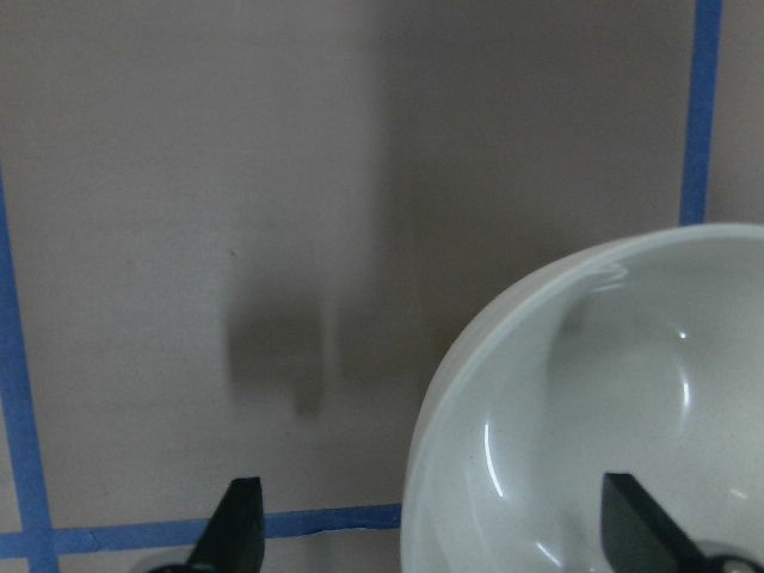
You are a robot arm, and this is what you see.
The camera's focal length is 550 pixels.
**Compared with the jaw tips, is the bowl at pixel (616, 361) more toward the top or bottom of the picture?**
top

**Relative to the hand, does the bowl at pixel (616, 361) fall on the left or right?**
right

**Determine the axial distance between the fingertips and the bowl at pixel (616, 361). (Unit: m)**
0.050

